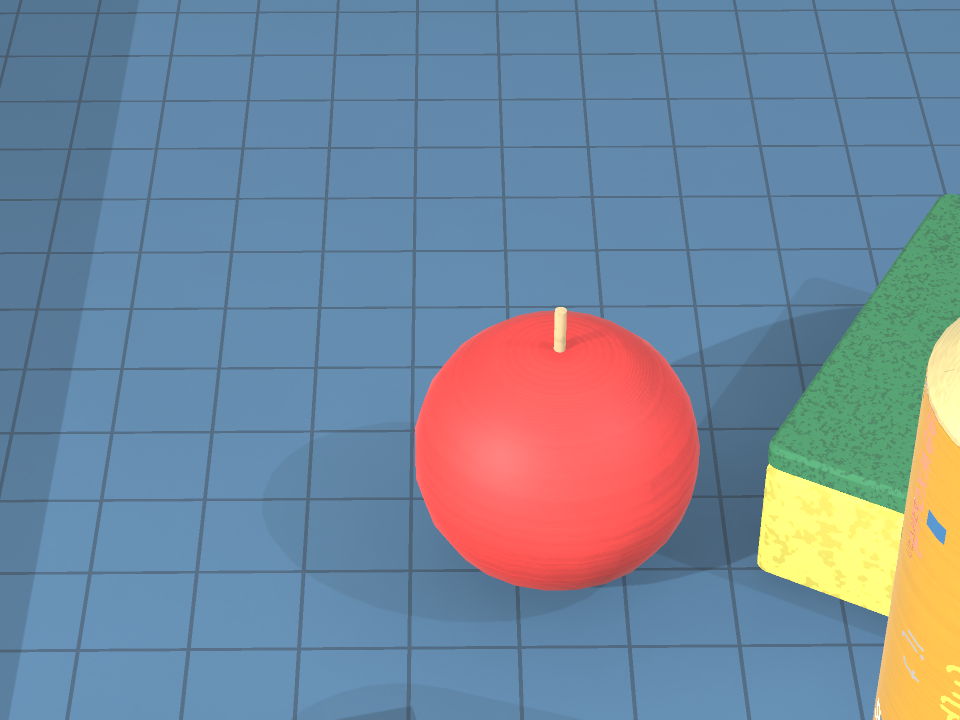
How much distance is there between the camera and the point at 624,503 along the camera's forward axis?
505 millimetres

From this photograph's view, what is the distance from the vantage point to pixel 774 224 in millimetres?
643

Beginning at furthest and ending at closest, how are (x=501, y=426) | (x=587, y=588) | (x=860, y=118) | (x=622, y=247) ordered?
1. (x=860, y=118)
2. (x=622, y=247)
3. (x=587, y=588)
4. (x=501, y=426)

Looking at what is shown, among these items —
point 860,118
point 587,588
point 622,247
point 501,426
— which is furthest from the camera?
point 860,118

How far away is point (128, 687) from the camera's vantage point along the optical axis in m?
0.52

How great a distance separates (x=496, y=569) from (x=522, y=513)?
0.02m

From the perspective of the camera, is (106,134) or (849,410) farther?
(106,134)

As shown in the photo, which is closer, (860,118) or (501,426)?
(501,426)

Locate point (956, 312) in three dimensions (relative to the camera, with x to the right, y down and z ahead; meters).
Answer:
(0.108, -0.011, 0.554)

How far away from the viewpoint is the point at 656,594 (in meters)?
0.54

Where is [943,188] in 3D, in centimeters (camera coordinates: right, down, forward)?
(12.4, -4.6, 65.5)

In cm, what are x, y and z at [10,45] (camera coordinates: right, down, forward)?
(-13.6, -9.1, 70.9)

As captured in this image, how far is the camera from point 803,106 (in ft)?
2.25

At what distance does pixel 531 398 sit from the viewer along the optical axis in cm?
50.4

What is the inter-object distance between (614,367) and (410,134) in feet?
0.60

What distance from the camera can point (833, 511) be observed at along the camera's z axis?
519mm

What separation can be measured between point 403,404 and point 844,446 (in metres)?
0.12

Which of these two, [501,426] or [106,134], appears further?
[106,134]

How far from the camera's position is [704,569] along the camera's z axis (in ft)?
1.78

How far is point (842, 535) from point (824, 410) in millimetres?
27

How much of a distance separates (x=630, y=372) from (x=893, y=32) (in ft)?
0.80

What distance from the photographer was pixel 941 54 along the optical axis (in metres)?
0.71

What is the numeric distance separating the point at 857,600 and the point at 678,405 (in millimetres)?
60
